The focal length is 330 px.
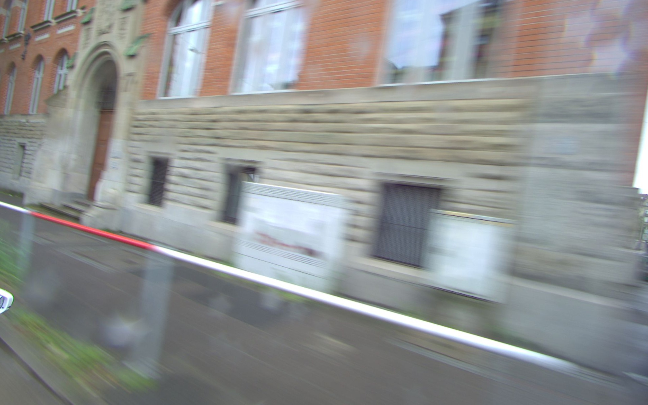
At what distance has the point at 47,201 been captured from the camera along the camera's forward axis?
37.0ft

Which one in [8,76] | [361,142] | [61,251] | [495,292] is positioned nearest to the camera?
[495,292]

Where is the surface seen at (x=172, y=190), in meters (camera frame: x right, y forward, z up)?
(-3.71, 8.08, 0.49)

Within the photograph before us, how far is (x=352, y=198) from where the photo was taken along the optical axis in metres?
5.47

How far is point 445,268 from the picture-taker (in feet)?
14.0

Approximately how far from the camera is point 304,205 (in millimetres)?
5334

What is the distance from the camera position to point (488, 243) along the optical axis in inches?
160

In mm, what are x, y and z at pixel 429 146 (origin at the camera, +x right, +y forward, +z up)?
(1536, 4903, 917)

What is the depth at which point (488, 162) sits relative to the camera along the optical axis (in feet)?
14.7

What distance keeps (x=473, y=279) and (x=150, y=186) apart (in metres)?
8.46

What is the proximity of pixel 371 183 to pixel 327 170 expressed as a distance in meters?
0.84

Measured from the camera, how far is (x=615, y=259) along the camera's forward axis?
3.68 m

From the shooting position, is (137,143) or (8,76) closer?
(137,143)

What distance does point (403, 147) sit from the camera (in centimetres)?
515

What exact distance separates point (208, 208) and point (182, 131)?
2168 mm

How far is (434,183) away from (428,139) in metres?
0.65

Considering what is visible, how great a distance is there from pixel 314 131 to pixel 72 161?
978cm

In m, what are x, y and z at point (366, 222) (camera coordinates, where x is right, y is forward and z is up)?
(0.66, 5.37, -0.18)

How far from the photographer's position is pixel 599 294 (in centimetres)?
370

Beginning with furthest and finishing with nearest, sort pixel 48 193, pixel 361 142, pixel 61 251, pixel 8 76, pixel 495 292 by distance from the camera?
pixel 8 76 > pixel 48 193 > pixel 61 251 > pixel 361 142 > pixel 495 292

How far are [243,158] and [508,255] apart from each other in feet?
16.7

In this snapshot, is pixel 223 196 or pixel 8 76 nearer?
pixel 223 196

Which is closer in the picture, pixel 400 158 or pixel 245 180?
pixel 400 158
